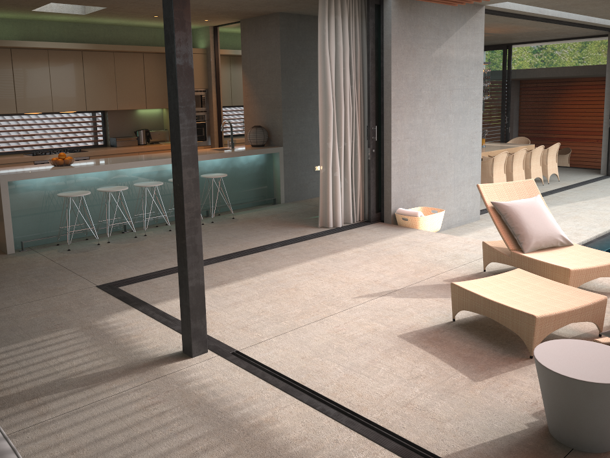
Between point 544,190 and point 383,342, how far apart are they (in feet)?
28.6

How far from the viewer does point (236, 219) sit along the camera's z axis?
7.97 meters

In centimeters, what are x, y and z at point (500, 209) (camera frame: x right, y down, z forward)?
(180, -18, 530)

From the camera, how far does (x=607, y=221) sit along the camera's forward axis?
347 inches

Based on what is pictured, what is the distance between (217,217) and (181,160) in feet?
15.2

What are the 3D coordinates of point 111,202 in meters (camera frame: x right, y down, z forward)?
(-2.50, -0.34, 7.33)

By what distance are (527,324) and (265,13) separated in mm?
6508

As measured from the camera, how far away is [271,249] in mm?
6485

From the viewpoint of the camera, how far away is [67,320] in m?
4.48

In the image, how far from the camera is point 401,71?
7.26 m

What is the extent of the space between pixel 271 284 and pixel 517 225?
7.51 feet

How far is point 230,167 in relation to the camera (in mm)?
8511

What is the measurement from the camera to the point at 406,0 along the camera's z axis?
7.14m

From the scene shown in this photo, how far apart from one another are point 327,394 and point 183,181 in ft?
5.04

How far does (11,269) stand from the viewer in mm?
5861

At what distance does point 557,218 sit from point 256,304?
6.16 m

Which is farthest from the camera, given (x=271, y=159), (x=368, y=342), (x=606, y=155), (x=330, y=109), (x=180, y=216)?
(x=606, y=155)

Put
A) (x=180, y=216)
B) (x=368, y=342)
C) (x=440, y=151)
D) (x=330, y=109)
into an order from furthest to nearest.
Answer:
(x=440, y=151)
(x=330, y=109)
(x=368, y=342)
(x=180, y=216)

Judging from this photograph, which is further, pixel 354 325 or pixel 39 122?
pixel 39 122

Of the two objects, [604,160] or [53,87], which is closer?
[53,87]

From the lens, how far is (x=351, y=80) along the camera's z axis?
722 centimetres

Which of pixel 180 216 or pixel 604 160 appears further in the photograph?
pixel 604 160

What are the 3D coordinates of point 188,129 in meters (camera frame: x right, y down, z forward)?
(-0.73, -0.62, 3.50)
